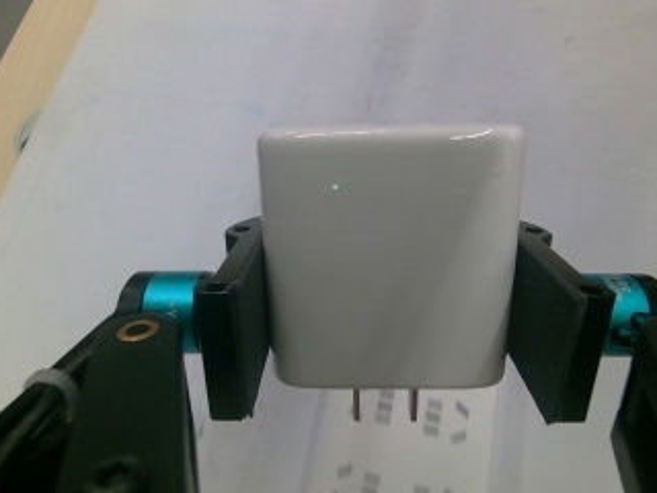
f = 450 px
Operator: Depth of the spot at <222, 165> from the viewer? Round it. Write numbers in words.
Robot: thirty-three centimetres
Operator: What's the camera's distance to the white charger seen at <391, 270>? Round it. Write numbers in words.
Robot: eight centimetres
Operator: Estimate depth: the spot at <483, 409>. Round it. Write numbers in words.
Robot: twenty-two centimetres
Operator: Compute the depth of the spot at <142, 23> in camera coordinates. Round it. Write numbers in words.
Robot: thirty-eight centimetres
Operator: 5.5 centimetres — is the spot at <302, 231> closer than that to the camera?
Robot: no
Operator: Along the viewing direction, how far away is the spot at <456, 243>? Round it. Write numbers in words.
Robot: eight centimetres
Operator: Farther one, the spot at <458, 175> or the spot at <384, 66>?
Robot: the spot at <384, 66>
